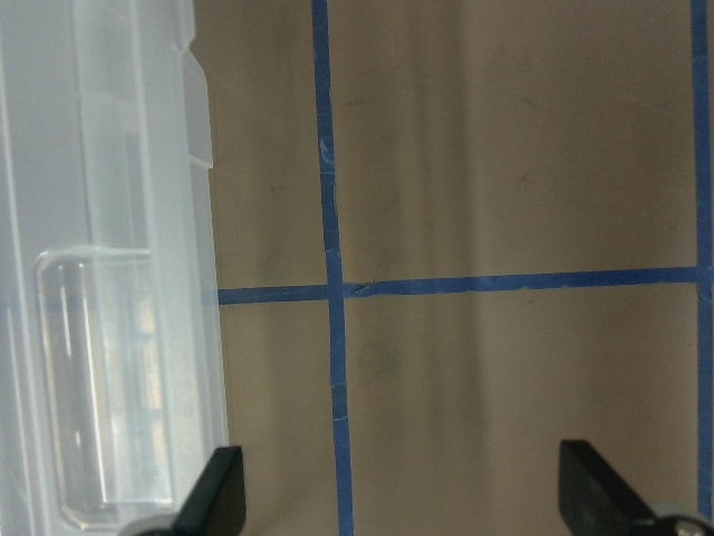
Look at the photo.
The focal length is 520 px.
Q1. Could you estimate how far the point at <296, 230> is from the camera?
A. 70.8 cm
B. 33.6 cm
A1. B. 33.6 cm

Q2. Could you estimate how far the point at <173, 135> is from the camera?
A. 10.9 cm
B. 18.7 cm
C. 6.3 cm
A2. B. 18.7 cm

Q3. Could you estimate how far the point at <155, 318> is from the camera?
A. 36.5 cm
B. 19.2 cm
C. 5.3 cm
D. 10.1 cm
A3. B. 19.2 cm

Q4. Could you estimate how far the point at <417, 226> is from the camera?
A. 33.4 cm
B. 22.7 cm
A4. A. 33.4 cm

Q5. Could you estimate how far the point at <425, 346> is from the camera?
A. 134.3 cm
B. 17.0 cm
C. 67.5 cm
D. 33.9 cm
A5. D. 33.9 cm

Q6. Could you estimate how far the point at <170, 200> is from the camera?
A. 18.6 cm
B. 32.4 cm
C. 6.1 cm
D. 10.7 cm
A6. A. 18.6 cm

